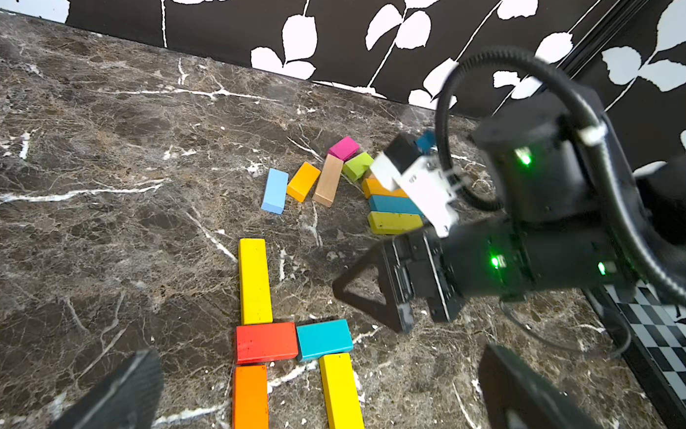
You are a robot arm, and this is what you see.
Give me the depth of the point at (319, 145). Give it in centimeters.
55.6 cm
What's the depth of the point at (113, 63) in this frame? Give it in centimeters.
45.6 cm
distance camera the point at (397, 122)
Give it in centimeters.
70.7 cm
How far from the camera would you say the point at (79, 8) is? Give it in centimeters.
47.1 cm
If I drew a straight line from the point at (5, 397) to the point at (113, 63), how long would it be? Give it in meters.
0.418 m
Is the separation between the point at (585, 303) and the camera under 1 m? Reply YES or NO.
YES
